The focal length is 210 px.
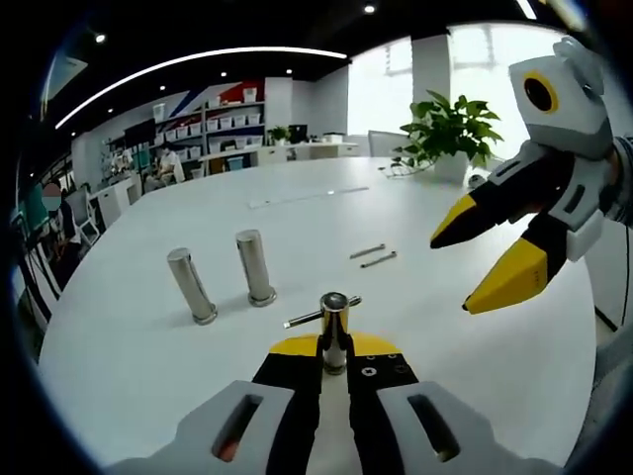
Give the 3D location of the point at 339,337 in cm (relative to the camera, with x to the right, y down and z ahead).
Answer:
(0.5, 5.0, 10.3)

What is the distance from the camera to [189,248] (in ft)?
0.836

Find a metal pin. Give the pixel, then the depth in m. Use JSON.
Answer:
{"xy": [335, 323], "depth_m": 0.097}

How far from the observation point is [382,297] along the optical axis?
183 mm

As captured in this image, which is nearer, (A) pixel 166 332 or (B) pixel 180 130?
(A) pixel 166 332

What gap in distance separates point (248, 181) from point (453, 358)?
0.673m

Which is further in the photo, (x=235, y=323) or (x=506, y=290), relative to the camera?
(x=235, y=323)

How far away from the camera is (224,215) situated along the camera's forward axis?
363 millimetres

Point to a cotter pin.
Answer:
(308, 317)

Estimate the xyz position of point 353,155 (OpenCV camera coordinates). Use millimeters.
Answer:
(403, -1445, 3272)

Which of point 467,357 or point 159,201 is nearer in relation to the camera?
point 467,357

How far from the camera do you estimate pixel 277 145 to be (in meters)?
2.683

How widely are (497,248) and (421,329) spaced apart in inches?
8.97

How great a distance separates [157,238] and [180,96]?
602.3 cm

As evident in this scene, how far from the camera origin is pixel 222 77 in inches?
143.37

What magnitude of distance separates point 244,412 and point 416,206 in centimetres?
43.4

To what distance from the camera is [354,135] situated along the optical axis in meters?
3.872

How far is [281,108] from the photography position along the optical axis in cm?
450.2

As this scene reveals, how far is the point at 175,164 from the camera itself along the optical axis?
304.0 cm
